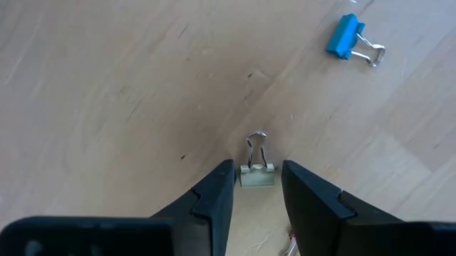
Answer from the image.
gripper aim correction toward the blue binder clip at <345, 37> - 31 millimetres right and 59 millimetres up
distance from fingertips to the small pale binder clip at <257, 171> - 12 millimetres
the blue binder clip at <345, 37> z-depth - 83 millimetres
